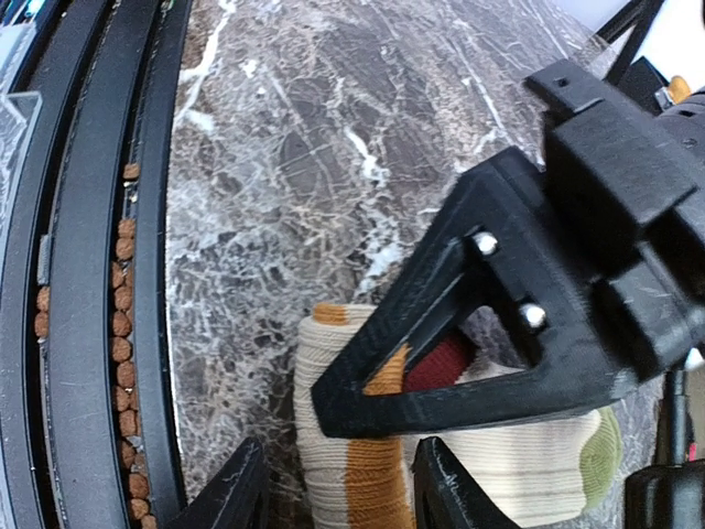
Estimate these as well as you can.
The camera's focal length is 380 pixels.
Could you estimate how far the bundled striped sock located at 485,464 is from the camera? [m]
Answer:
0.130 m.
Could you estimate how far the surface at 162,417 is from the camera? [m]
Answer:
0.100 m.
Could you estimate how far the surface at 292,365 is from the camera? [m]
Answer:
0.121 m.
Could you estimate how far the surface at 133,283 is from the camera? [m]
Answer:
0.110 m.
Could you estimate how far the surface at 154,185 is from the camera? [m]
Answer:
0.123 m.
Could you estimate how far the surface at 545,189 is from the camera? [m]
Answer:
0.080 m.
